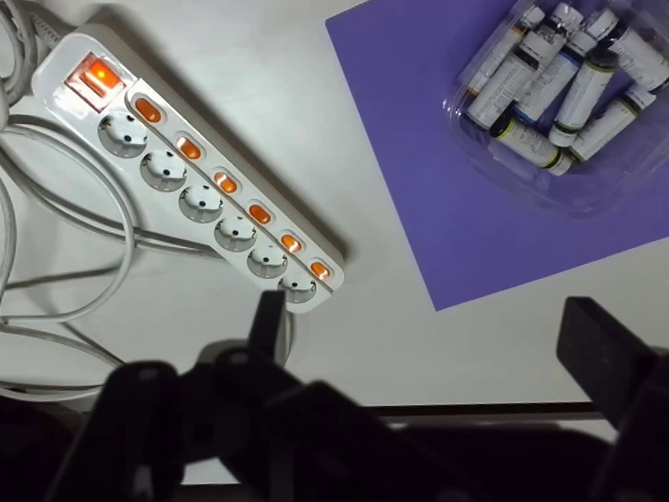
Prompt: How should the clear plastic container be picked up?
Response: By the rim, keeping it level

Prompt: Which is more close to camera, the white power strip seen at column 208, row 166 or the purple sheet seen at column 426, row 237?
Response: The white power strip is closest.

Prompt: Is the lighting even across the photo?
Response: No, uneven, with bright patches and shadows

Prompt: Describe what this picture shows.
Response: A robot gripper is above a pale surface holding a white power strip with orange switches, some cables, and a clear container of small bottles on a purple sheet.

